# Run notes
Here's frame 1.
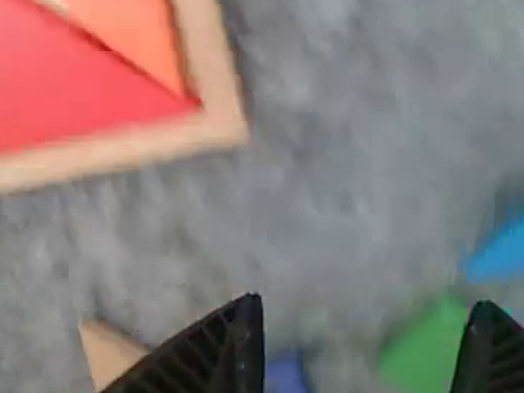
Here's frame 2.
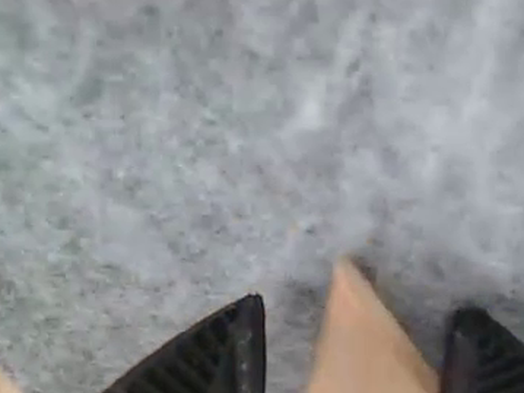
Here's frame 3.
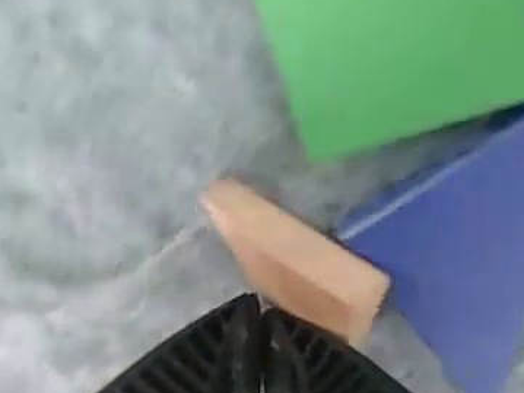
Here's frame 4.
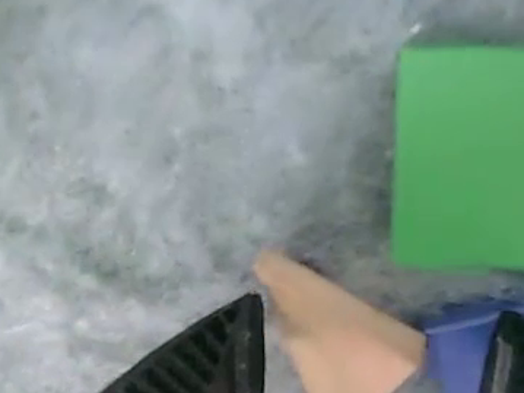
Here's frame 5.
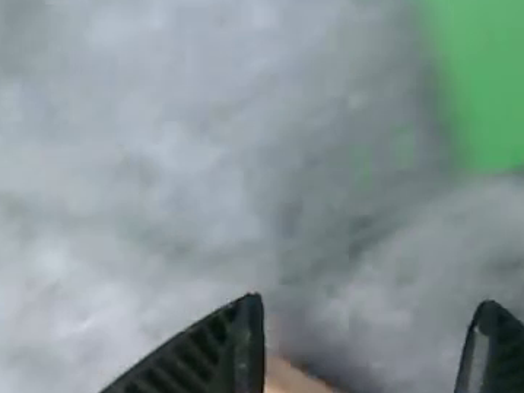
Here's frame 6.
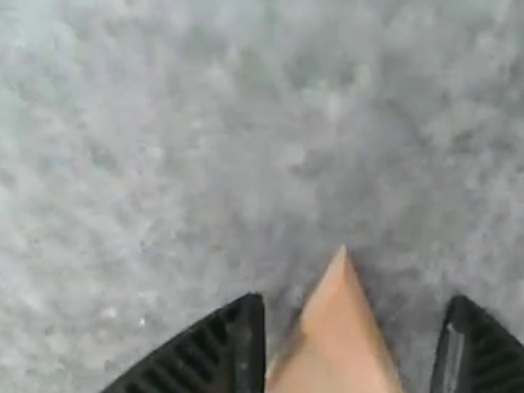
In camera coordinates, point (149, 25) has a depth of 10.1 cm.
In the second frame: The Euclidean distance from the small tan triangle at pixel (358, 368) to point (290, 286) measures 2.1 cm.
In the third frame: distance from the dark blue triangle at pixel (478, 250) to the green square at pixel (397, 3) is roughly 4.4 cm
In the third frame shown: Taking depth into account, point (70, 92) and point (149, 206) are 2.3 cm apart.
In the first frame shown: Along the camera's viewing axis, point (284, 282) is 21.5 cm out.
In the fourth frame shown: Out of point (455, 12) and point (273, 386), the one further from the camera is point (273, 386).
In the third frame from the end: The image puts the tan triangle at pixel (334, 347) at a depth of 12.2 cm.
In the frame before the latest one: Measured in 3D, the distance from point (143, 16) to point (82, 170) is 3.0 cm.
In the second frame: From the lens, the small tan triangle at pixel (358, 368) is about 11.9 cm away.
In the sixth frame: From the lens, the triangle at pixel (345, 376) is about 12.2 cm away.
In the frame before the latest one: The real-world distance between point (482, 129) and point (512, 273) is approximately 3.4 cm.
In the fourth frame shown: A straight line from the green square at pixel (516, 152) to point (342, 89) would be 2.8 cm long.
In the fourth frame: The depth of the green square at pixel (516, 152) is 9.3 cm.
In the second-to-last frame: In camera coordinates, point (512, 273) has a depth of 11.6 cm.
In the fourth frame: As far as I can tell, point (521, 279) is 11.4 cm from the camera.
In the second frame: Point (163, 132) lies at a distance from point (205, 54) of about 1.5 cm.
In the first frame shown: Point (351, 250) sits 20.8 cm from the camera.
